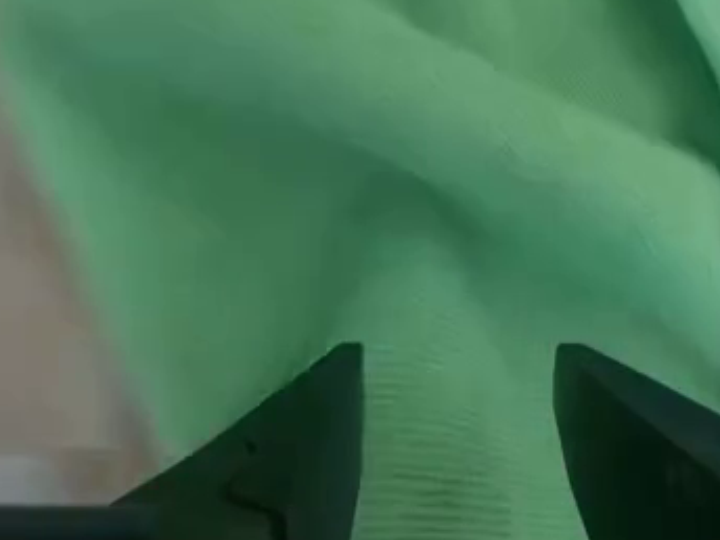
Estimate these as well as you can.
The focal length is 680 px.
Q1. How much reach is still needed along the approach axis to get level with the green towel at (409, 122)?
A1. I'd say 38 mm.

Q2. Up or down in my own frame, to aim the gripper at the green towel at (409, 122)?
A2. It's up.

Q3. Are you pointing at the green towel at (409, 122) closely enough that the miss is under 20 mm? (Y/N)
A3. N

